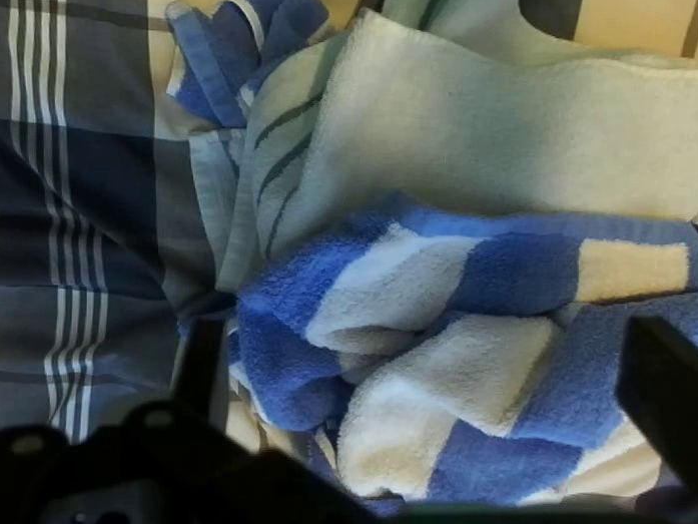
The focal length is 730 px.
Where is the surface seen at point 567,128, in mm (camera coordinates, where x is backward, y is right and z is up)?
(-422, 122, 75)

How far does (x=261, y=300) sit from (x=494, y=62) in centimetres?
19.5

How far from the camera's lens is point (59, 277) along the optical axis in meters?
0.52

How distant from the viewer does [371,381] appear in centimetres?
43.8

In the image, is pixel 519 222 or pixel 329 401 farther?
pixel 329 401

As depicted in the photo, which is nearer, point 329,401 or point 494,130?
point 494,130

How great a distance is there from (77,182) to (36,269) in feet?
0.24

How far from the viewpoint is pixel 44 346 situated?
0.54 metres

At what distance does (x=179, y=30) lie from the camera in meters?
0.47

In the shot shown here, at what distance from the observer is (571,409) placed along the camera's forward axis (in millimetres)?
397

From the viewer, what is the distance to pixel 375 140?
0.40 m

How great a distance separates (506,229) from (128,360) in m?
0.30

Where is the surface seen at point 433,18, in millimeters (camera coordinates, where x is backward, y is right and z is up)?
(-454, 51, 150)

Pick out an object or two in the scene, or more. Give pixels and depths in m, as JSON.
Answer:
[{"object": "pale towel", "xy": [527, 124], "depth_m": 0.420}]

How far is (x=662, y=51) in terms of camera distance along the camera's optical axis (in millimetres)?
511

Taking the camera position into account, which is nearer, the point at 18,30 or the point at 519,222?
the point at 519,222

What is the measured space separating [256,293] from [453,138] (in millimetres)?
145

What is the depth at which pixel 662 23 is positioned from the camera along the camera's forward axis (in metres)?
0.51
